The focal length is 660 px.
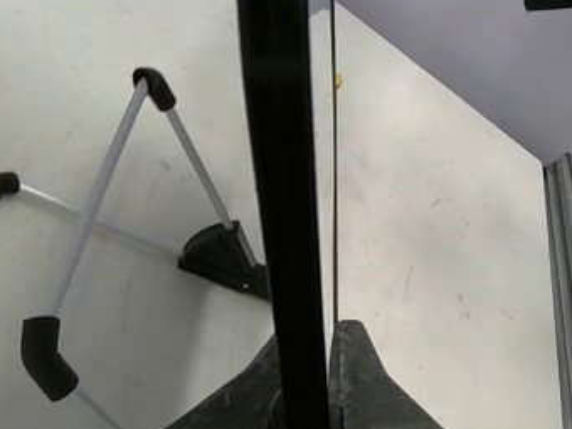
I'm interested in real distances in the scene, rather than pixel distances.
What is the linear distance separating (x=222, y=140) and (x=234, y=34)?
14.2 cm

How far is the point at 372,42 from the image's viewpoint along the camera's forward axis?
28.20 inches

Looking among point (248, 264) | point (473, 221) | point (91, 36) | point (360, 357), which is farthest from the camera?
point (473, 221)

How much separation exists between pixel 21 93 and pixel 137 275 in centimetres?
13.0

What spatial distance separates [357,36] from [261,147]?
670 millimetres

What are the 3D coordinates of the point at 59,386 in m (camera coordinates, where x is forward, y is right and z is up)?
(0.193, -0.065, -0.049)

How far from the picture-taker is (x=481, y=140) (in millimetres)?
718

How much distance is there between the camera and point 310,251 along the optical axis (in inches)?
3.01

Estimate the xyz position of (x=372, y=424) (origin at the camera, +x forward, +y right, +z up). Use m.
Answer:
(0.082, 0.011, -0.027)

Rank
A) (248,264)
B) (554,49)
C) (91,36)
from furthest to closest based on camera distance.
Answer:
(554,49) → (91,36) → (248,264)

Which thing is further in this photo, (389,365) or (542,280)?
(542,280)

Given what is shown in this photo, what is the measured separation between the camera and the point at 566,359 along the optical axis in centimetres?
53.0

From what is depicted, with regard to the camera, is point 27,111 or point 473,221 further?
point 473,221

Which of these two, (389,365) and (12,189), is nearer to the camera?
(12,189)

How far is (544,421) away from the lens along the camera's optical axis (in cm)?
46.1

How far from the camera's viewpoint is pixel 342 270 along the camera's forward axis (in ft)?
1.465

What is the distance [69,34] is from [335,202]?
0.211 meters

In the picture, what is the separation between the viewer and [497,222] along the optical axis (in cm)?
61.8

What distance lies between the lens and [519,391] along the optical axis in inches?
18.41

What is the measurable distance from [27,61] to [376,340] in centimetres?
27.3

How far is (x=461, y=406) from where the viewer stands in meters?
0.422

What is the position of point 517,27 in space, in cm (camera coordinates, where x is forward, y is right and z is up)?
(76.1, 27.0, 21.7)

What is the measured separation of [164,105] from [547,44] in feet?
1.986
